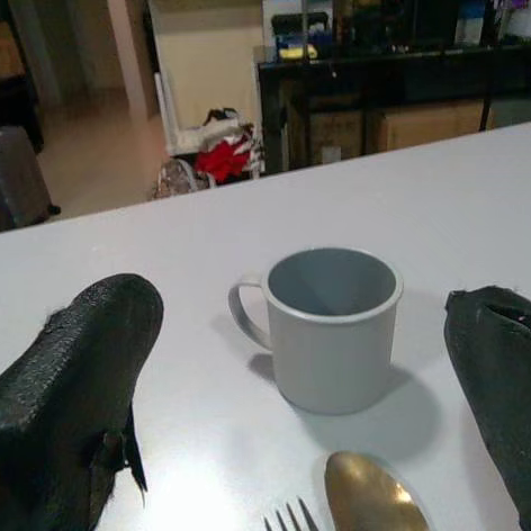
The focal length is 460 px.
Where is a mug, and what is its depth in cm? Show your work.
Pixel: (331, 297)
Edges: (232, 313), (392, 340)
Size in pixels = √((392 - 232)² + (340 - 313)²) = 162 px
Physical size ≈ 10.9 cm
Distance from the camera = focal length · physical size / size in pixels = 460 · 10.9 / 162 = 31.0 cm
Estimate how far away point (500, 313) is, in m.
0.083
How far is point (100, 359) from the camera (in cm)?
7.1
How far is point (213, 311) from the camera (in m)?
0.393
